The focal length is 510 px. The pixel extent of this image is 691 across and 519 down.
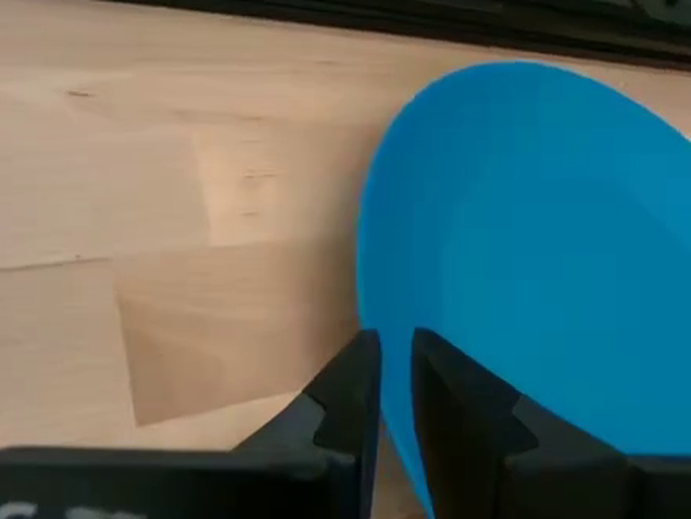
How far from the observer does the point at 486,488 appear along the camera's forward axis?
6.1cm

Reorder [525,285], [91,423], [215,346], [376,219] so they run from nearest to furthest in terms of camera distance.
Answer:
[91,423], [215,346], [376,219], [525,285]

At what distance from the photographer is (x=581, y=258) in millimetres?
222

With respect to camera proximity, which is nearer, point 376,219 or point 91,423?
point 91,423

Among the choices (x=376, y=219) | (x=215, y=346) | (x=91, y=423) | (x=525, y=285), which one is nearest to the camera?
(x=91, y=423)

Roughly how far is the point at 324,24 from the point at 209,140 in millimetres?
92

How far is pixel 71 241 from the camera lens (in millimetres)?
145

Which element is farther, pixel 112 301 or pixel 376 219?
pixel 376 219

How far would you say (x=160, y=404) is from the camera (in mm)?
135

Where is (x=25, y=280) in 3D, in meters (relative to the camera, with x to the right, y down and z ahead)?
(-0.086, 0.006, 0.135)

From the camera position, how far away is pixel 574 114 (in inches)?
9.23

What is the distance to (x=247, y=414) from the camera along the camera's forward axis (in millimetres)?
144

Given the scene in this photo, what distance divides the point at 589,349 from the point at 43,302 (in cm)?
19.3

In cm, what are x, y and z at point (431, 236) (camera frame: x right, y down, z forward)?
(3.2, -0.8, 19.0)

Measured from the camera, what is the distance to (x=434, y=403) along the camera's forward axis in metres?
0.082

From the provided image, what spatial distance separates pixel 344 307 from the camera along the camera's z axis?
0.176m

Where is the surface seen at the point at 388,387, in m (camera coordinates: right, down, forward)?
(0.012, 0.036, 0.144)

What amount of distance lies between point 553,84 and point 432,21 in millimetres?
71

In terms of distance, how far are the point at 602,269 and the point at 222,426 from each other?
175 mm

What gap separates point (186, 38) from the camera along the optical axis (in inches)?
7.88

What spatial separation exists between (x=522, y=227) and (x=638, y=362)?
0.074 m

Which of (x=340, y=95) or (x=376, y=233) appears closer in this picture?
(x=376, y=233)
